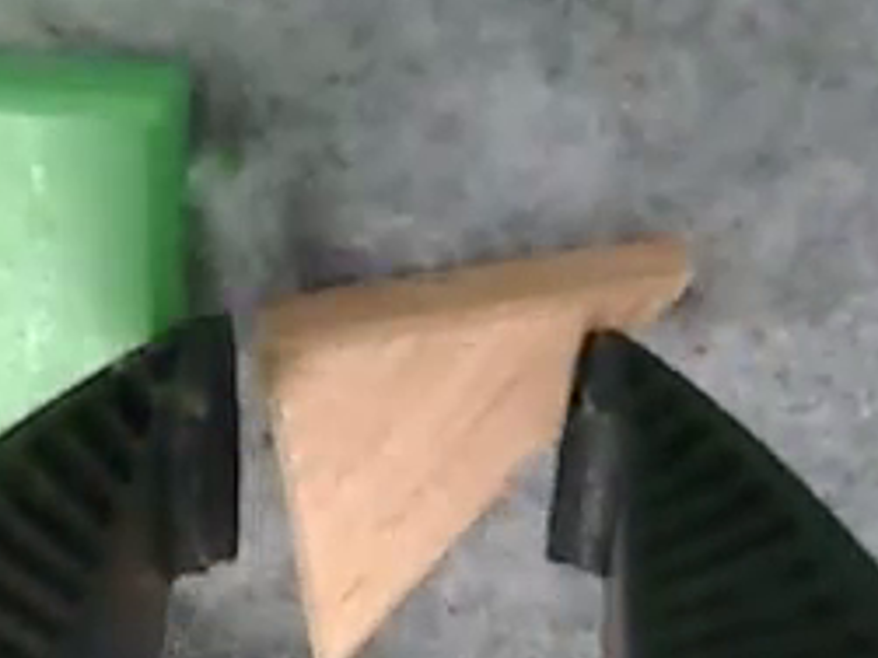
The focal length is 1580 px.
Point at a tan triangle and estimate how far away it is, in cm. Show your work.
Position in the image: (418, 390)
Opposite edges: (323, 294), (512, 471)
Apparent size = √((512 - 323)² + (471 - 294)²) = 259 px
True size ≈ 2.2 cm
Distance = focal length · true size / apparent size = 1580 · 2.2 / 259 = 13.4 cm
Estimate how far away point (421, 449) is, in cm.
13.0
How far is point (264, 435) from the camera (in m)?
0.138
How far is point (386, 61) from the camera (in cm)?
12.4
